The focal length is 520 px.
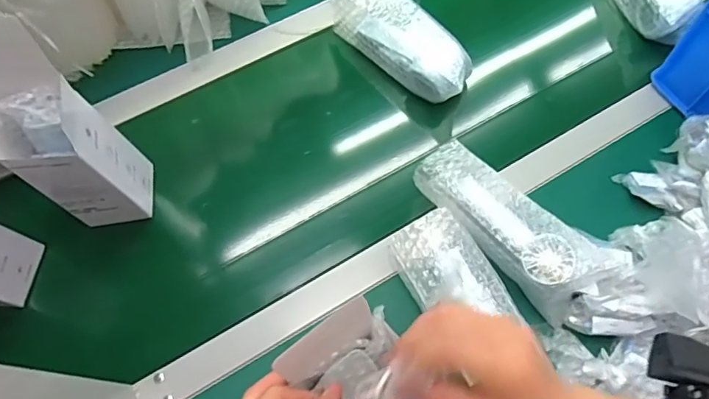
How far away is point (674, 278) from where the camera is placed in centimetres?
45.5

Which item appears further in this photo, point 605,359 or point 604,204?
point 604,204

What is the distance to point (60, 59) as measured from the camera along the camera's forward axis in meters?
0.61

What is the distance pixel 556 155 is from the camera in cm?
74.0

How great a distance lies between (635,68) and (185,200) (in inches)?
29.23

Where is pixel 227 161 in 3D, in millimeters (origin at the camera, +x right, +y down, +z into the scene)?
(-223, -68, 933)

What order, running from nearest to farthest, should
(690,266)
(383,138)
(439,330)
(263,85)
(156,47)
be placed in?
(439,330), (690,266), (156,47), (263,85), (383,138)

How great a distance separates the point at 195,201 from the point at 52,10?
403 mm

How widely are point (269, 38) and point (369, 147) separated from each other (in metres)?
0.47

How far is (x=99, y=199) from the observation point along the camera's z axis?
56.4cm

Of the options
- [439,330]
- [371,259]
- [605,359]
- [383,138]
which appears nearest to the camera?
[439,330]

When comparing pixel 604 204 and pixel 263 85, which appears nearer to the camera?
pixel 604 204

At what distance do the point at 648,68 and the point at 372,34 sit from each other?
15.61 inches

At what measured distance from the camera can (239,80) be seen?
0.85 m

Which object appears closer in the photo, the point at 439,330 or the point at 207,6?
the point at 439,330

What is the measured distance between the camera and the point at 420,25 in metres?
0.63

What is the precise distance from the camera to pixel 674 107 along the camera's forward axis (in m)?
0.62

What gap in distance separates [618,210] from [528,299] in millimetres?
162

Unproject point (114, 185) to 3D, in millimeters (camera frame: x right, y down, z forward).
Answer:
(-238, -15, 533)

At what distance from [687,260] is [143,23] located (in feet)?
2.19

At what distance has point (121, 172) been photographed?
55.5cm

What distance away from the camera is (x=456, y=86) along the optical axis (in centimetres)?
58.7

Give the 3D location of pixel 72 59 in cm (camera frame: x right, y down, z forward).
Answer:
(-32.8, -16.5, 62.7)
